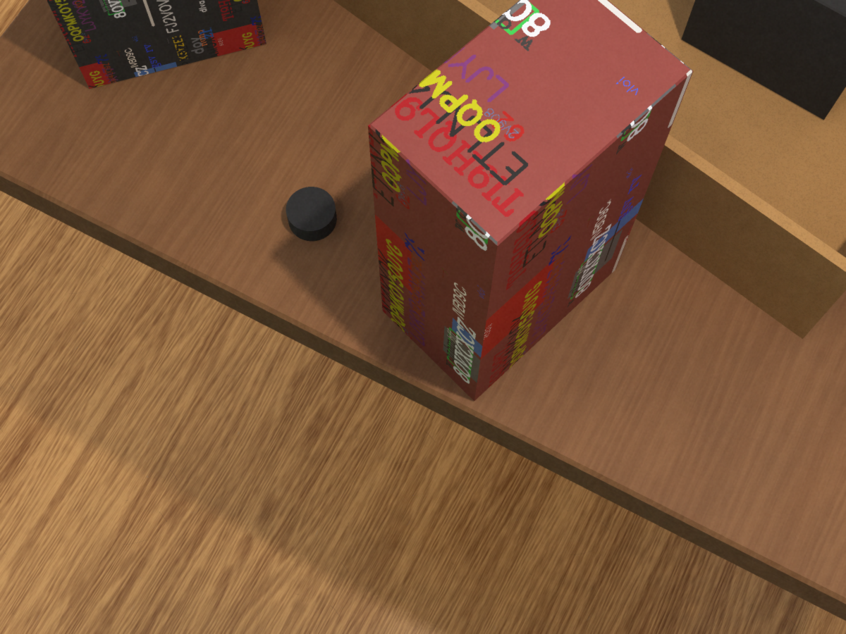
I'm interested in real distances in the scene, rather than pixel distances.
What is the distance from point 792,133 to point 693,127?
51mm

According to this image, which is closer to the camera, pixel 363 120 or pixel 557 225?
pixel 557 225

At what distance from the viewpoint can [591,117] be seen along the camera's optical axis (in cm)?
41.3

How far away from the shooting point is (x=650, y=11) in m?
0.637

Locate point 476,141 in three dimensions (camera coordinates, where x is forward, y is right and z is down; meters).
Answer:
(0.409, 0.018, -0.060)

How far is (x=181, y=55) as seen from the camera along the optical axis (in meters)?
0.618

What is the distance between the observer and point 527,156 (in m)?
0.407

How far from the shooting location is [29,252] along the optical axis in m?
1.422

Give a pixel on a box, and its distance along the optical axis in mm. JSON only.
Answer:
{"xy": [517, 179], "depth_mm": 404}

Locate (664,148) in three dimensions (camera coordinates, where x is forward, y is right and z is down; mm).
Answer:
(529, 107, -75)

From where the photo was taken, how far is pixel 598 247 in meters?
0.519

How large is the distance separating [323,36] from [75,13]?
131mm

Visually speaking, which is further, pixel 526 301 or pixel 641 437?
pixel 641 437

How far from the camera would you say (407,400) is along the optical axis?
1.358m

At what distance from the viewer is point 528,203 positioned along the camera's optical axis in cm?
40.1

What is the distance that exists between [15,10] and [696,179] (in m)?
1.248

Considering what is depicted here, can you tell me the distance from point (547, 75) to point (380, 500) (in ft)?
3.107

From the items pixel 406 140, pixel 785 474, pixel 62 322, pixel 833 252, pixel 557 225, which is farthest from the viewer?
pixel 62 322
